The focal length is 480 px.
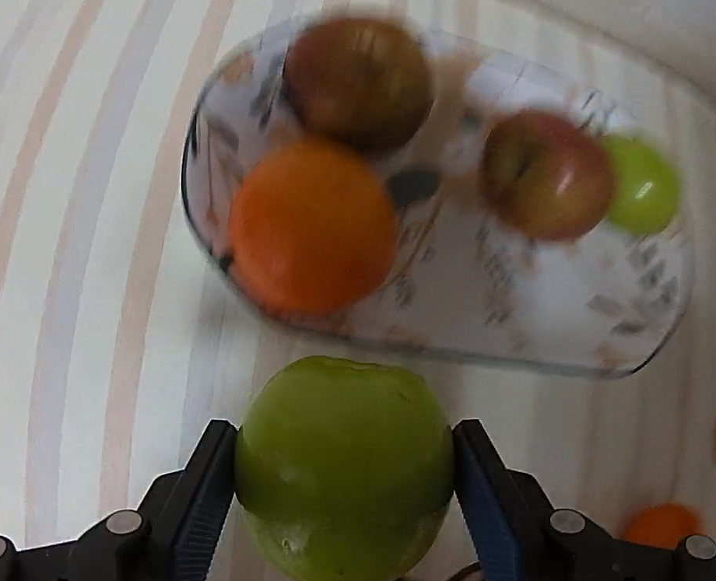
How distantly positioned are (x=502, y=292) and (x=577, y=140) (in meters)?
0.083

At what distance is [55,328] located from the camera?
186 mm

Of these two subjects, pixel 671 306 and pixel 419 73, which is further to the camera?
pixel 671 306

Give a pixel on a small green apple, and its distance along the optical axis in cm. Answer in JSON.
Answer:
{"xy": [647, 185], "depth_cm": 20.7}

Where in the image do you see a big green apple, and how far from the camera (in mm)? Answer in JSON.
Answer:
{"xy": [343, 477], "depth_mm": 92}

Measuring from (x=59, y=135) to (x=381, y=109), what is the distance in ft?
0.530

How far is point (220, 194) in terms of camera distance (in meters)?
0.191

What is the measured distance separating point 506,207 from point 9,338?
0.237 meters

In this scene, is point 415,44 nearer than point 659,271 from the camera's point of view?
Yes

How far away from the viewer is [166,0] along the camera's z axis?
0.727 feet

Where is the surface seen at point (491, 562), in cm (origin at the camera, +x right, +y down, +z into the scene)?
(2.6, 5.2, 7.9)

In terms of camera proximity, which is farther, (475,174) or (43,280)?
(475,174)

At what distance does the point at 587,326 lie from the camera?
233 mm

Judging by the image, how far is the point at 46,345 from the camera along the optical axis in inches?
7.22

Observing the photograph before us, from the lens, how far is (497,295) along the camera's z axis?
0.226m

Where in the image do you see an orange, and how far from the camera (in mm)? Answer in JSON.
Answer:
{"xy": [312, 228], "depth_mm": 157}

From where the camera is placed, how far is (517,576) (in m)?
0.064

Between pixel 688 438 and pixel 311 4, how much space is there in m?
0.364

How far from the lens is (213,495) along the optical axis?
0.089 m

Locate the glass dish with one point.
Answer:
(635,337)

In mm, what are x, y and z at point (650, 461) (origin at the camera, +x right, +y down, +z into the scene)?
(184, 105, 245)
